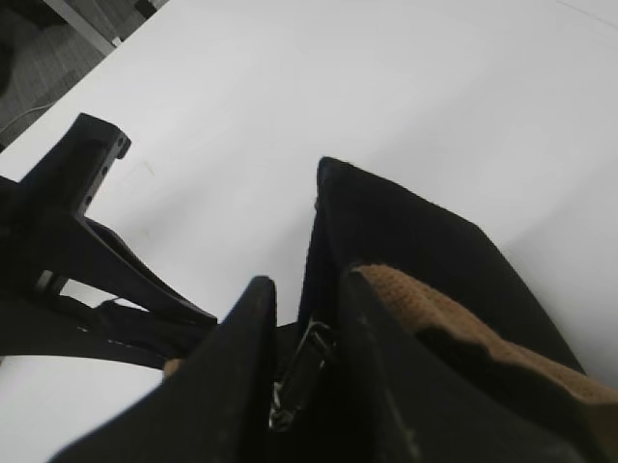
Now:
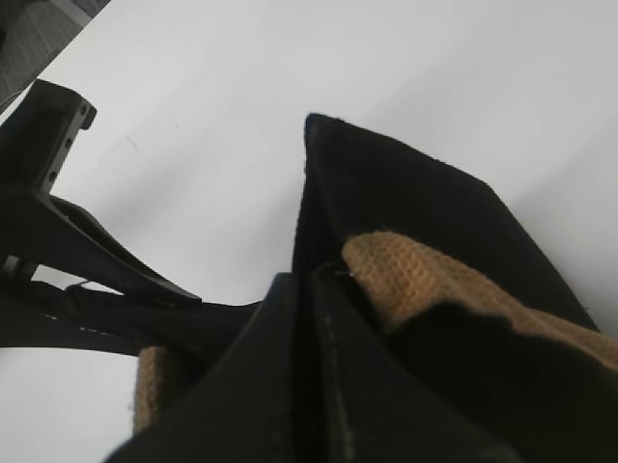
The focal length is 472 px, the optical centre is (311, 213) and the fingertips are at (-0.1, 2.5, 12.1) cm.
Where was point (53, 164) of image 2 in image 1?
[90, 190]
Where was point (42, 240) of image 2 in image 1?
[80, 259]
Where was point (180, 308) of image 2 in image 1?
[199, 325]
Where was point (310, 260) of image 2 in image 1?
[316, 286]
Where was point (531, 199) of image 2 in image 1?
[523, 241]
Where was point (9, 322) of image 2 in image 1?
[42, 331]
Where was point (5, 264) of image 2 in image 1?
[39, 279]
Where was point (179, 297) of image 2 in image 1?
[199, 316]
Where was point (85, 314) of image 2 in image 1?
[117, 328]
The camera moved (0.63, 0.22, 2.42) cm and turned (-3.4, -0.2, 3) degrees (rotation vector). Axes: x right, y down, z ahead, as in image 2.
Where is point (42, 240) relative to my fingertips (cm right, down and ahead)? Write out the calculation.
In image 1: (80, 259)
Lens distortion: small
With the camera's turn undone = (80, 259) rotated by (3.4, 0.2, -3) degrees = (85, 243)
Disparity in x = 85 - 42 = 43 px
Pixels from centre = 85 - 311 = -226 px
Depth = (focal length * move right - pixels from centre * move ahead) / disparity = (472 * 0.63 - (-226) * 2.42) / 43 = (297.36 - (-546.92)) / 43 = 844.28 / 43 = 19.6 cm
Right of the camera ~ -11.0 cm
Down from the camera ~ 1.1 cm
From the fingertips = (right, down, depth) - fingertips = (-11.0, 1.1, 19.6) - (-0.1, 2.5, 12.1) = (-10.9, -1.4, 7.5) cm
Between the fingers? no
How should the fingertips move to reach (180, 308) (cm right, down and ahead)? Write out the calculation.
In image 1: (199, 325)
Lens distortion: small
With the camera's turn undone = (199, 325) rotated by (3.4, 0.2, -3) degrees = (207, 301)
Disparity in x = 207 - 180 = 27 px
Pixels from centre = 207 - 311 = -104 px
Depth = (focal length * move right - pixels from centre * move ahead) / disparity = (472 * 0.63 - (-104) * 2.42) / 27 = (297.36 - (-251.68)) / 27 = 549.04 / 27 = 20.3 cm
Right of the camera = (x - centre x) * depth / focal length = (180 - 311) * 20.3 / 472 = -5.6 cm
Down from the camera = (y - centre y) * depth / focal length = (308 - 213) * 20.3 / 472 = 4.1 cm
From the fingertips = (right, down, depth) - fingertips = (-5.6, 4.1, 20.3) - (-0.1, 2.5, 12.1) = (-5.5, 1.6, 8.2) cm
Between the fingers? no
